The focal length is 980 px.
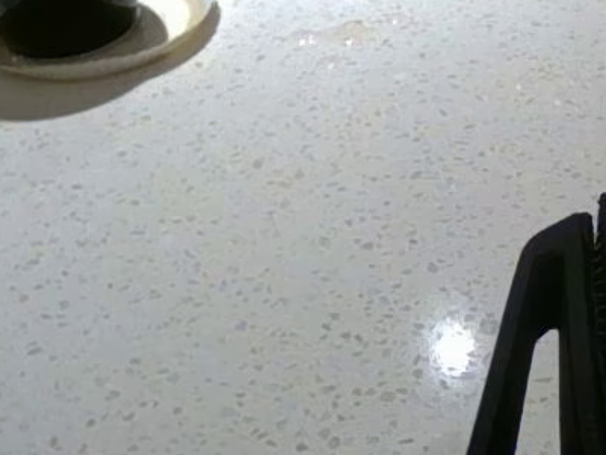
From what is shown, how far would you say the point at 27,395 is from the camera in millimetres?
311

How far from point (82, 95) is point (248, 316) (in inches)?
6.68

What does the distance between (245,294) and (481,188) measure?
92mm

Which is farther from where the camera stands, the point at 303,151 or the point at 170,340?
the point at 303,151

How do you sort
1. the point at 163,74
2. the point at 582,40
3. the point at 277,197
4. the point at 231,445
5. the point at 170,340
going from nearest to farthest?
the point at 231,445
the point at 170,340
the point at 277,197
the point at 582,40
the point at 163,74

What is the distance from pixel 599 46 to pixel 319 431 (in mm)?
224

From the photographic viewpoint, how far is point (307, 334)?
12.09 inches

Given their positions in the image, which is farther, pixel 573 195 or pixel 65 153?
pixel 65 153

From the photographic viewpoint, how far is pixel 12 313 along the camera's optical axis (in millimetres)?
342

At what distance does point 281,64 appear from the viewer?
439 mm

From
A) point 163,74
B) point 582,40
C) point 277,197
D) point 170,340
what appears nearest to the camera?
point 170,340

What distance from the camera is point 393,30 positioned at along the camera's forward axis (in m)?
0.444

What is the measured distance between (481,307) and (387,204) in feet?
0.212

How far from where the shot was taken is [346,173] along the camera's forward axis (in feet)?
1.205

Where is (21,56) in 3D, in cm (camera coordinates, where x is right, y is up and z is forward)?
(-12.2, 7.7, 47.7)

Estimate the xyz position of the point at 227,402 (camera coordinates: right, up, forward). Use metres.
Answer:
(-0.021, -0.051, 0.292)

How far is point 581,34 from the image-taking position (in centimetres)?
41.4

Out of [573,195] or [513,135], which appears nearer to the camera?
[573,195]

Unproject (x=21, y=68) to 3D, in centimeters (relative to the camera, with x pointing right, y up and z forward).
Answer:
(-11.9, 6.9, 46.5)

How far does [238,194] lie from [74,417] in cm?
10.7

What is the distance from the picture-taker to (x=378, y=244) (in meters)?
0.333

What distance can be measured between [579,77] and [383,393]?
0.179 m

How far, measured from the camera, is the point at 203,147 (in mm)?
399
